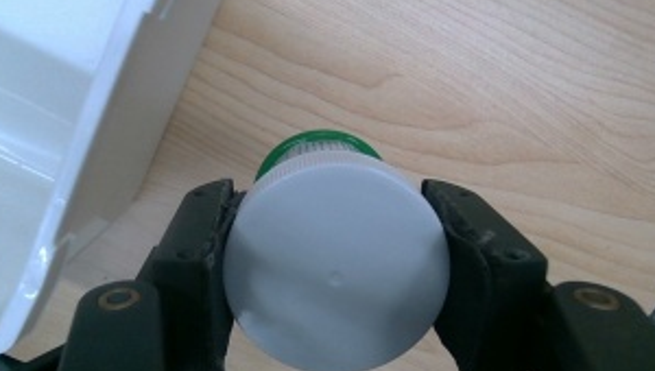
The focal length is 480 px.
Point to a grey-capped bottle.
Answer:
(330, 267)

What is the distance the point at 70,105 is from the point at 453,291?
235mm

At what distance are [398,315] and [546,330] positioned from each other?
0.99 inches

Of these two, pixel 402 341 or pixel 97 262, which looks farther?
pixel 97 262

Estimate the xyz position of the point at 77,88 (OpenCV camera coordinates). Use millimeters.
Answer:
(-135, -52, 245)

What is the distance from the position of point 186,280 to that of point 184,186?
0.645 feet

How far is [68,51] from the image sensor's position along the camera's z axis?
0.240 m

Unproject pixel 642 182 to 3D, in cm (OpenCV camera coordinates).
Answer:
(17.2, -0.2, 27.3)

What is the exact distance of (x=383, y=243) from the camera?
0.283 feet

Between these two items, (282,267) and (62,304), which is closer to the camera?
(282,267)

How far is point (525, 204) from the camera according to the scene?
0.273 meters

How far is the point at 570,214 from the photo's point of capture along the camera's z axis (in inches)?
10.86

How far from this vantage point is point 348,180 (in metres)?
0.084

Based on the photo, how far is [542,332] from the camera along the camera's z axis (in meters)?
0.076

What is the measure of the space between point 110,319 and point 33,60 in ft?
0.762

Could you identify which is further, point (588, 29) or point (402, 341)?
point (588, 29)

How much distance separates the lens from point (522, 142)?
264 millimetres

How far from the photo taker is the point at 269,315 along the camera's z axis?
88 mm
